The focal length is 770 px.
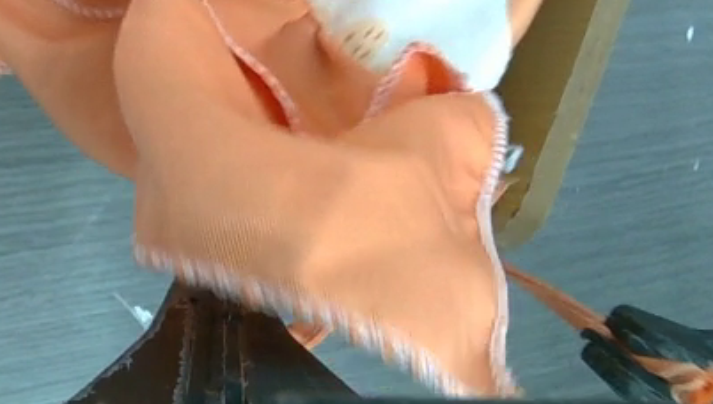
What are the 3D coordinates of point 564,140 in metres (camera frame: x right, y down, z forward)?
(0.053, -0.016, 0.210)

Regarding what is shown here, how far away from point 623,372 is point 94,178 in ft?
0.59

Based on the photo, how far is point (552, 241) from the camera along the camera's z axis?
35.8cm

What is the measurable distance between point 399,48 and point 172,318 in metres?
0.09

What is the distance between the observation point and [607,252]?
37.3 centimetres

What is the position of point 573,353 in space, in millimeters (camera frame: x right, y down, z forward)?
(97, 70, 372)

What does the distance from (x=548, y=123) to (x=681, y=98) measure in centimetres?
20.3

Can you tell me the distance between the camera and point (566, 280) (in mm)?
364

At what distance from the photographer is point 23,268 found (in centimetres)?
25.3

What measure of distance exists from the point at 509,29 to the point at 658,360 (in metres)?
0.08

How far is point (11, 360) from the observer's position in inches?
10.06

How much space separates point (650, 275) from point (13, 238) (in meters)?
0.29

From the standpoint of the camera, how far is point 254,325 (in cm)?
10.9

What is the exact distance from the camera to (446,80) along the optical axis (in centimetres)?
16.9

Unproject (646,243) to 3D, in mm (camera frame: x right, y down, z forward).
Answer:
(133, 19, 384)

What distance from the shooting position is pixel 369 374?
0.33 metres

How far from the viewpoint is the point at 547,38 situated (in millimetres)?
210
